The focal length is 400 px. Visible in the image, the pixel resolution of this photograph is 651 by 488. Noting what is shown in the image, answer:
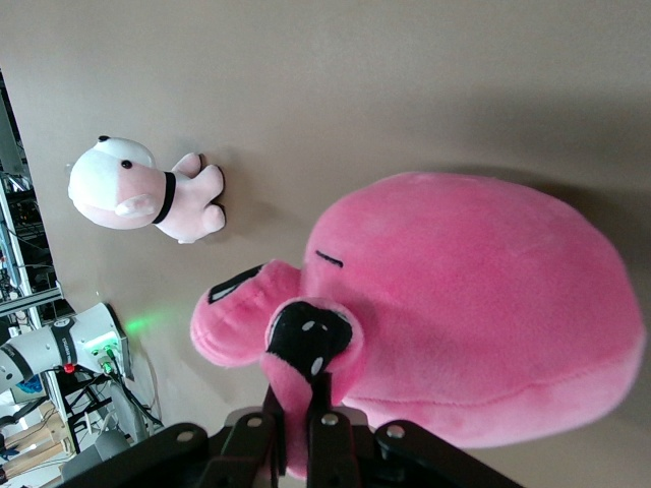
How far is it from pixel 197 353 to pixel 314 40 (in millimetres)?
615

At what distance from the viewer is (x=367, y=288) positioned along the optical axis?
7.34 inches

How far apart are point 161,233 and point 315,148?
0.454 metres

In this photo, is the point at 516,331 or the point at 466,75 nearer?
the point at 516,331

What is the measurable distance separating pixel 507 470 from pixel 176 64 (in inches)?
24.63

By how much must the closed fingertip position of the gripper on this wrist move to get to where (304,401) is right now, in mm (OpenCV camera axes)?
(3, -8, -33)

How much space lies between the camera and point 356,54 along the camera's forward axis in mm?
345

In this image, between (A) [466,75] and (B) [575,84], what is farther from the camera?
(A) [466,75]

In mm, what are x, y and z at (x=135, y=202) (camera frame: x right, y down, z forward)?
(-219, -49, 445)

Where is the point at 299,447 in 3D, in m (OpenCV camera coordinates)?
(-0.009, 0.065, 0.126)

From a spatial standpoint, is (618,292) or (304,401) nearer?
(304,401)

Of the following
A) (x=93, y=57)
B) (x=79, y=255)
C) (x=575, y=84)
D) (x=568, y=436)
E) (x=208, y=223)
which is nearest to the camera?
(x=575, y=84)

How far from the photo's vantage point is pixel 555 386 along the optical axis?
181mm

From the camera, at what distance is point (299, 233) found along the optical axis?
462 mm

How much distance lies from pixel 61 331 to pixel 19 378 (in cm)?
13.3

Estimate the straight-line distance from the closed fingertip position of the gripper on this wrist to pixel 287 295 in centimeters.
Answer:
5.3

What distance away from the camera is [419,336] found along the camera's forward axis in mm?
179

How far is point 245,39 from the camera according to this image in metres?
0.440

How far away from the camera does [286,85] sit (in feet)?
1.361

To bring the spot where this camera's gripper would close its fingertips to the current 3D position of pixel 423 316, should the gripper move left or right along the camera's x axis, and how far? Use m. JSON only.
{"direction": "right", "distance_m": 0.054}

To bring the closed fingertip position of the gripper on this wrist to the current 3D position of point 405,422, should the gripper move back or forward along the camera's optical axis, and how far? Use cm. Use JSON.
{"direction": "back", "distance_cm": 5.1}

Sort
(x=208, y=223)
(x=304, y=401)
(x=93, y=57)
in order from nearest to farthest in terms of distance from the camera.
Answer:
(x=304, y=401)
(x=208, y=223)
(x=93, y=57)

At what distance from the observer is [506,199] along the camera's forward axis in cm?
21.3

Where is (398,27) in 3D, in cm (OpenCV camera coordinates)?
(5.6, -17.4, 31.3)

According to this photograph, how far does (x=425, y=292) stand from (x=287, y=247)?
1.040 feet

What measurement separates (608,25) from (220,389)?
74.5 cm

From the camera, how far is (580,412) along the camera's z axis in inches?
7.53
